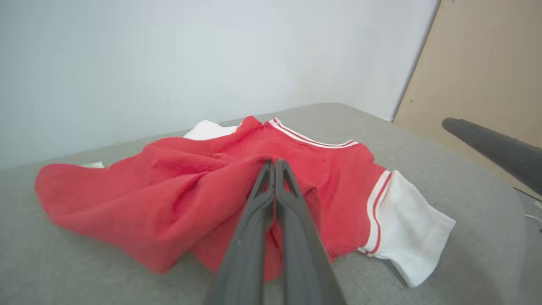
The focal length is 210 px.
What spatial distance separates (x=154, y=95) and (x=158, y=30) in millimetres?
139

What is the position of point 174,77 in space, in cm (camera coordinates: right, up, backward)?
(-23.0, 20.0, -47.4)

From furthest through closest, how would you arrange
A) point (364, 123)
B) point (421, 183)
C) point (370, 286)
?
point (364, 123) → point (421, 183) → point (370, 286)

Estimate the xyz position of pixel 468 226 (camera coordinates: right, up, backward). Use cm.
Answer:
(25.7, -8.5, -25.4)

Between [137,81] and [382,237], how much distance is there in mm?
535

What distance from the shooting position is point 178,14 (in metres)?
0.418

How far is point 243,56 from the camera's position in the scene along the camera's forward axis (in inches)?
21.54

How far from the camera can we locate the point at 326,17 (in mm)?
631

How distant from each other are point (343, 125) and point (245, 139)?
0.232 metres

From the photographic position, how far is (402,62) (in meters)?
1.027

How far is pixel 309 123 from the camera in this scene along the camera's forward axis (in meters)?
0.429

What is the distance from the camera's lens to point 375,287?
17.8cm

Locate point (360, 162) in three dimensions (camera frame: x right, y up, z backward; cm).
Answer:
(13.3, -0.2, -30.1)

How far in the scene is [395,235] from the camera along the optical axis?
0.706ft

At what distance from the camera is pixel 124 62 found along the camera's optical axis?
0.406 m

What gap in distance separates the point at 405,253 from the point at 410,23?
44.79 inches

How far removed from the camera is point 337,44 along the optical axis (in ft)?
2.339

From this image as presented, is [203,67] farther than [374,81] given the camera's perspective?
No

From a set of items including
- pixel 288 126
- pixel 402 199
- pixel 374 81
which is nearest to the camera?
pixel 402 199

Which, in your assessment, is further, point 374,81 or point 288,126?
point 374,81

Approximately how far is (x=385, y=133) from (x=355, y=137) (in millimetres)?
96

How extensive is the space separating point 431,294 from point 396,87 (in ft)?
4.017

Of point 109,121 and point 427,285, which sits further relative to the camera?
point 109,121
